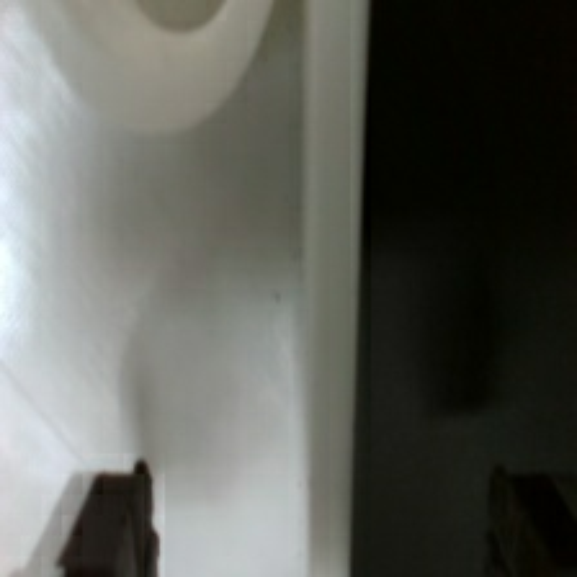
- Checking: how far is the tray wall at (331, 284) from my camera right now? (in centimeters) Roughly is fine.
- ~9 cm
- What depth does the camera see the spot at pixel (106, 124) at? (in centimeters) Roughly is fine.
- ~8 cm
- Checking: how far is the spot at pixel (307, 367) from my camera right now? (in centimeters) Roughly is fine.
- ~9 cm
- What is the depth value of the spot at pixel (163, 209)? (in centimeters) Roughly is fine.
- ~8 cm
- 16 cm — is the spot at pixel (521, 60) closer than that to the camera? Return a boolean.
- true
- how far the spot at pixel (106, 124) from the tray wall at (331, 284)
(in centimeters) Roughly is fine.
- ~5 cm
